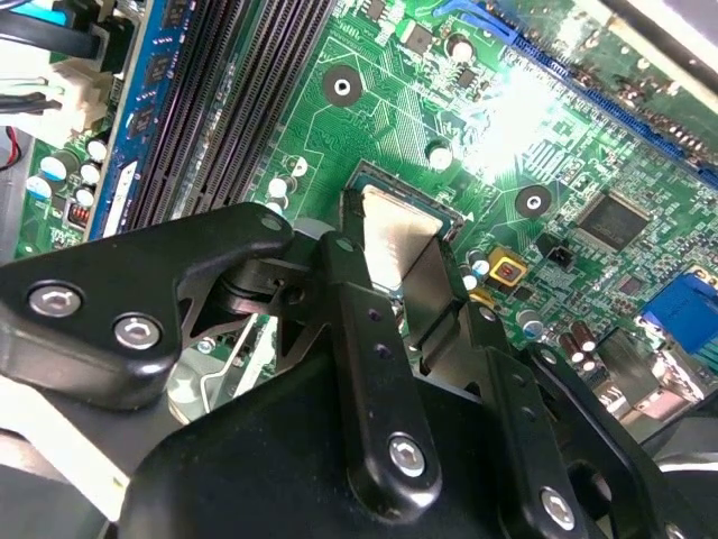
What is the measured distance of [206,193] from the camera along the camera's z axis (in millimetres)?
150

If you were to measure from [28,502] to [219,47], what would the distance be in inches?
8.87

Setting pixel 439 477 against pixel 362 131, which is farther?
pixel 362 131

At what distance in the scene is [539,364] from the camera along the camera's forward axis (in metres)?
0.117

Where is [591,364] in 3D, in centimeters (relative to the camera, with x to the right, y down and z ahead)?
(9.3, 3.9, 17.5)

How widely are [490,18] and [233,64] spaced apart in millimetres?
73

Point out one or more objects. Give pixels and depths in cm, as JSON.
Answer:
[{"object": "cpu", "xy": [396, 241], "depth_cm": 15.6}]

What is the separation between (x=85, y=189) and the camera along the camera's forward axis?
141mm

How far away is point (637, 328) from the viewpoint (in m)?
0.178

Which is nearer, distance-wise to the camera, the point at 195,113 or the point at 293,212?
the point at 195,113

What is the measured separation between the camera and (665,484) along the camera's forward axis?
0.090 meters

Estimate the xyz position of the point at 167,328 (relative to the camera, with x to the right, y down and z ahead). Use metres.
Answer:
(-0.030, 0.010, 0.069)

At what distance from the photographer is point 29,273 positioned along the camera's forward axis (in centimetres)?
6.6

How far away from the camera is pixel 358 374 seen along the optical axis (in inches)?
2.92

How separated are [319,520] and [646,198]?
151mm

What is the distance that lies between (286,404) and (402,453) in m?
0.019

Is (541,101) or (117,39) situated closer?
(117,39)

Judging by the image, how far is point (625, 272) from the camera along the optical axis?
0.166 m
